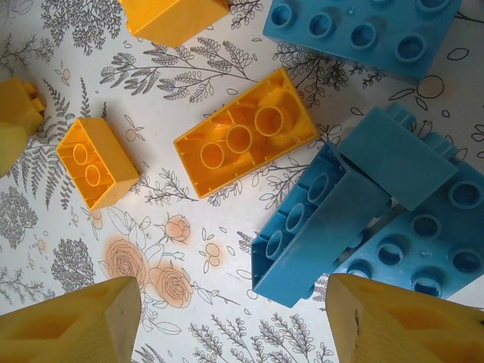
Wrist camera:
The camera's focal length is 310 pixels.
Is the blue brick seen at x=384, y=23 close enough for the gripper's fingertips, given they can travel 2 inches at most? Format: JSON
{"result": false}
Hey, is the orange lego seen at x=267, y=122 more than 5 inches away from the gripper's fingertips if you measure in a straight line? Format: JSON
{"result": false}
